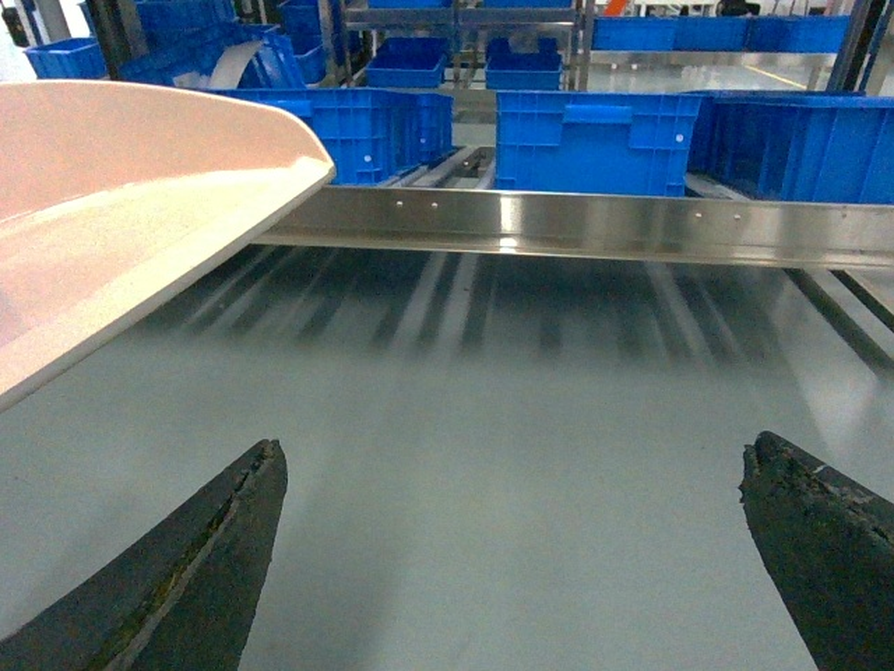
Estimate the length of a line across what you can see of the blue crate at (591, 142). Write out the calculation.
Physical span: about 31.5 cm
Opposite edges: (498, 142), (689, 144)
Span in pixels = sqrt((689 - 498)^2 + (144 - 142)^2) = 191 px
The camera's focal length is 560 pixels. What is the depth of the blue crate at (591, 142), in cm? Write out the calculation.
Depth = focal length * physical span / span in pixels = 560 * 31.5 / 191 = 92.4 cm
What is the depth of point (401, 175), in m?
1.10
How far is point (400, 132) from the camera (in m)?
1.10
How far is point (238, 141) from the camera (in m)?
0.31
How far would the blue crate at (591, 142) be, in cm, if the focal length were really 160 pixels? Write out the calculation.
Depth = focal length * physical span / span in pixels = 160 * 31.5 / 191 = 26.4 cm
